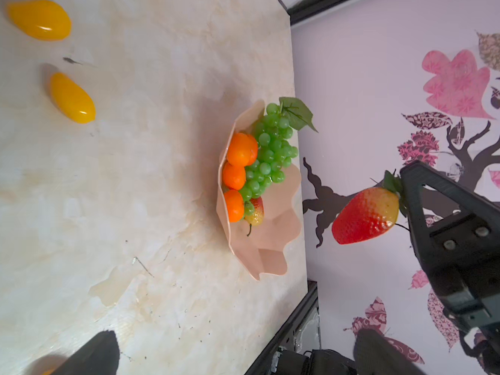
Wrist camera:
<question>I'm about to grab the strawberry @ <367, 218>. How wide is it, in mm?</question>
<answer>37 mm</answer>
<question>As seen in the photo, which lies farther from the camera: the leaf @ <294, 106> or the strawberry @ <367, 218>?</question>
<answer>The leaf</answer>
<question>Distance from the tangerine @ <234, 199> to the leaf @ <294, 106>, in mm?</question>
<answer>161 mm</answer>
